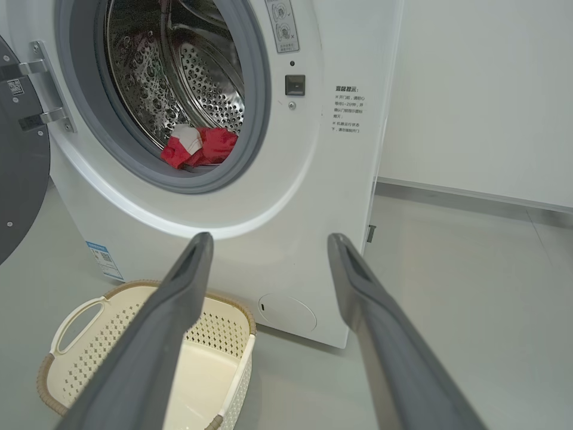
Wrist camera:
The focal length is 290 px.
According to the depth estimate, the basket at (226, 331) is 0.50 m from the camera.
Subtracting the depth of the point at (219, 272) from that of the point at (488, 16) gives 0.15 m.
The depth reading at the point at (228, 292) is 0.53 m.
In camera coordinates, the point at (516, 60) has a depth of 0.68 m.
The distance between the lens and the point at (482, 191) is 0.88 m.
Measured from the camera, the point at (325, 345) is 0.56 m away.
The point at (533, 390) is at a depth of 0.50 m.
